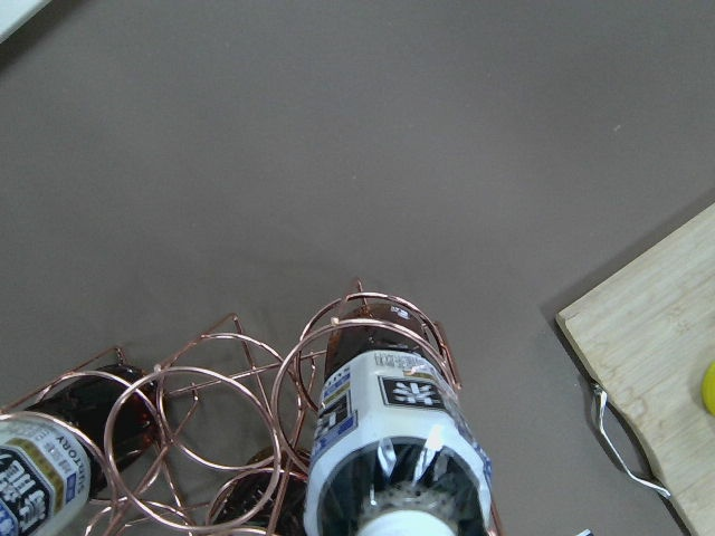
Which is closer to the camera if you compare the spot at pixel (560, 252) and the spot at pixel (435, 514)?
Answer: the spot at pixel (435, 514)
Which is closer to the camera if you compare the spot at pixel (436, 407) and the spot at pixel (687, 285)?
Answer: the spot at pixel (436, 407)
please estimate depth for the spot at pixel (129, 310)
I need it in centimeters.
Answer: 35.9cm
